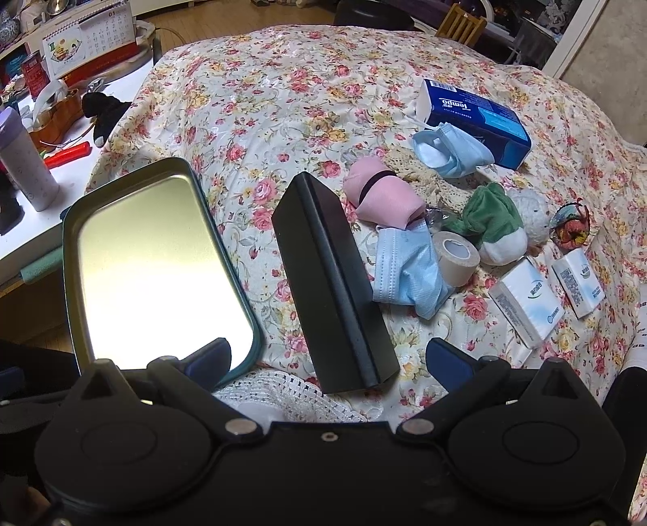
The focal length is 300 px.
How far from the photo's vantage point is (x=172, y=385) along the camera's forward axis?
6.9cm

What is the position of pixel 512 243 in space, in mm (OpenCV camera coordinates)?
(160, -20, 234)

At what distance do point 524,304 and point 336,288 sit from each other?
172 millimetres

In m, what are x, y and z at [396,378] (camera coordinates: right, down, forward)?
(0.053, 0.092, 0.230)

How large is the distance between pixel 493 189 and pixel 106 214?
0.469m

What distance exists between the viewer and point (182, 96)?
369mm

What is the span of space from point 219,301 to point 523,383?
283 millimetres

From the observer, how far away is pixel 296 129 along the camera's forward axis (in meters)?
0.330

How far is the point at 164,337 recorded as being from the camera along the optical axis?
27.3 cm

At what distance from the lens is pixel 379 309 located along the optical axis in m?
0.236

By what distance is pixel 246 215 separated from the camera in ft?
0.951

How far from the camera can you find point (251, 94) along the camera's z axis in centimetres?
36.8

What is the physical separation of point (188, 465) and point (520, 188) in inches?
17.21

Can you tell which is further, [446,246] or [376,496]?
[446,246]

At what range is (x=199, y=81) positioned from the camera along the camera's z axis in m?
0.373

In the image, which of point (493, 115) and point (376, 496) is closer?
point (376, 496)

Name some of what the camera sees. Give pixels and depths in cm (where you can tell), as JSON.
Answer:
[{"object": "tray", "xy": [153, 259], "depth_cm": 31.2}, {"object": "white lace doily", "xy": [282, 392]}, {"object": "white plush", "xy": [530, 214], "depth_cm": 26.3}, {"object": "green plush", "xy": [493, 218], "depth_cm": 23.5}, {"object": "pink rolled cloth", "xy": [380, 194], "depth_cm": 25.2}, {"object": "blue tissue box", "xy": [477, 117], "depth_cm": 31.6}]

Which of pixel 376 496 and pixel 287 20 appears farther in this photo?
pixel 287 20
